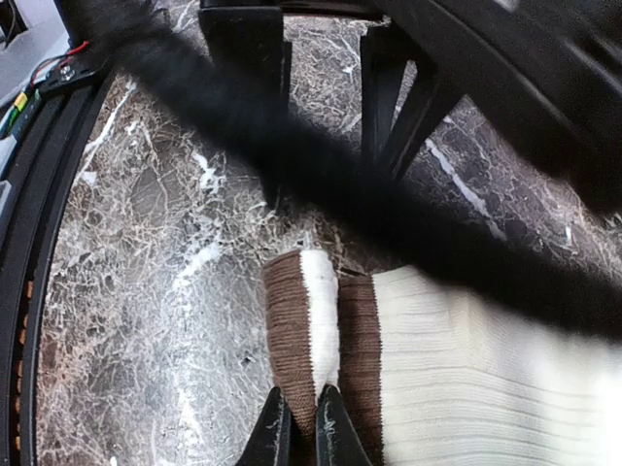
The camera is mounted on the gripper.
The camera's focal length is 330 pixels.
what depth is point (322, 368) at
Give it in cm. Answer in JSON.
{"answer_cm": 8.2}
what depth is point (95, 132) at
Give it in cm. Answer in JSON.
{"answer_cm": 18.0}
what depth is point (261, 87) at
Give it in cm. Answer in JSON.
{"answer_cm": 8.1}
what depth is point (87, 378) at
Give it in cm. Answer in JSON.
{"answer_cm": 10.5}
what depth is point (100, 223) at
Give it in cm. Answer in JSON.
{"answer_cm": 14.3}
